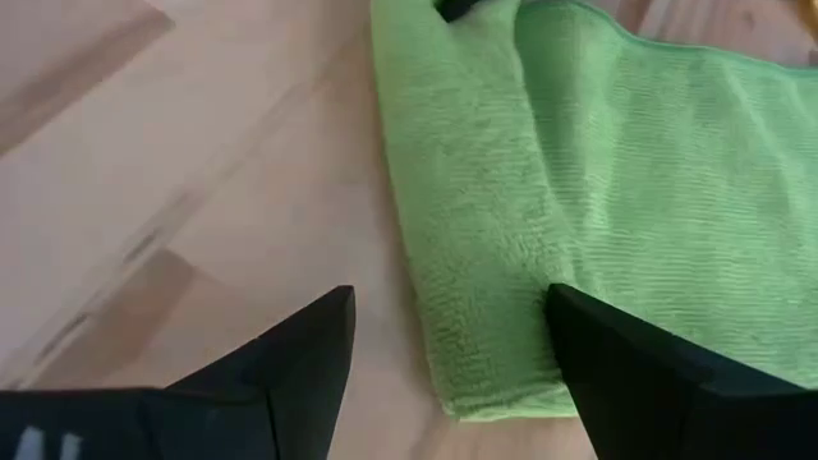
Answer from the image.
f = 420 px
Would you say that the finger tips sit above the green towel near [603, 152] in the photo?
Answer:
No
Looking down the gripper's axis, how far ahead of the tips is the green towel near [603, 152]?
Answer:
Approx. 55mm
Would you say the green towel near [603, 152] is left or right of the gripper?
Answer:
Right
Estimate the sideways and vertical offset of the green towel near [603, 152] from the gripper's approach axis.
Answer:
Right by 59mm, up by 30mm
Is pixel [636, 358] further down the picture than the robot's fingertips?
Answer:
Yes
